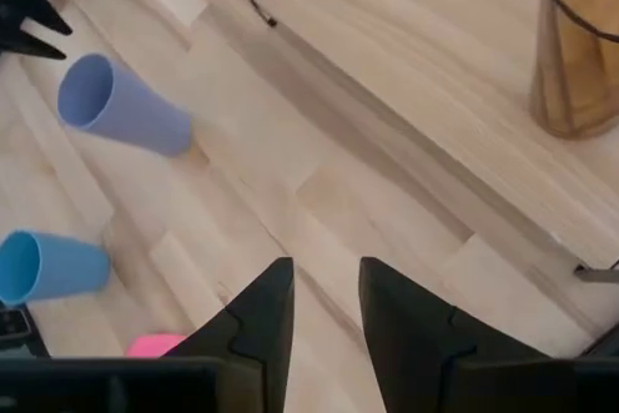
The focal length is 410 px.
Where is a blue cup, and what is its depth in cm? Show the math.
Location: (49, 267)
Edge pixels: (50, 235), (50, 298)
Apparent size = 298 - 235 = 63 px
Actual size ~ 6.8 cm
Depth = focal length * actual size / apparent size = 410 * 6.8 / 63 = 44.3 cm
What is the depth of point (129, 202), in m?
0.511
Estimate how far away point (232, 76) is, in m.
0.480
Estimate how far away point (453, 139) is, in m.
0.328
